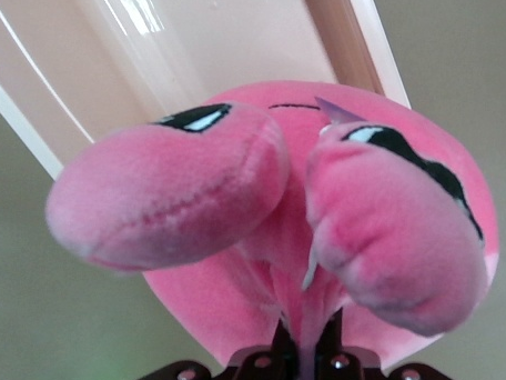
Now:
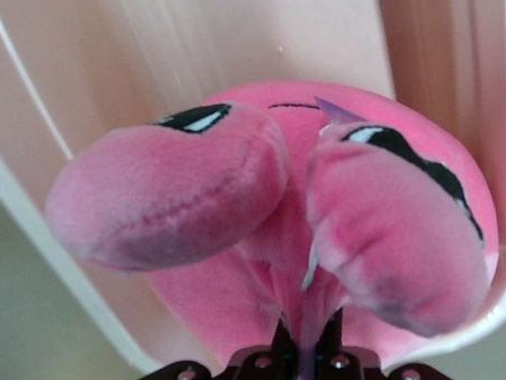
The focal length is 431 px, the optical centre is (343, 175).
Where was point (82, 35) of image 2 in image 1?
[55, 6]
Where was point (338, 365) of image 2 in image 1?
on the gripper
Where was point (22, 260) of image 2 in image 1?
[44, 223]
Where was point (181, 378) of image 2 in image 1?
on the gripper
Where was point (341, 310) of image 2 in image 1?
moved
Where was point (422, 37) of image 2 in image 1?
out of view
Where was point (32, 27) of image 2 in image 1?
out of view
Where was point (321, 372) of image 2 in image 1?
on the gripper
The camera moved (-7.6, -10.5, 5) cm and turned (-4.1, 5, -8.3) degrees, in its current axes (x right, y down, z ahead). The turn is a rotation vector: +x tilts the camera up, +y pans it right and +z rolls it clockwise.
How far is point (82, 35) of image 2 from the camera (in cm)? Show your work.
Match in image 1: (55, 6)
Lens distortion: small
Corrected for the turn = (55, 6) rotated by (4.1, -5, 8.3) degrees = (19, -91)
Parallax in y = -91 - 35 = -126 px
Pixels from centre = -91 - 175 = -266 px
Depth = (focal length * move down - pixels from centre * move ahead) / parallax = (431 * (-10.5) - (-266) * 5) / (-126) = (-4525.5 - (-1330)) / (-126) = -3195.5 / (-126) = 25.4 cm
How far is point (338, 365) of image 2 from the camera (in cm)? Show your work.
Match in image 1: it moves with the camera, so can't triangulate
Depth by eye ≈ 11.6 cm
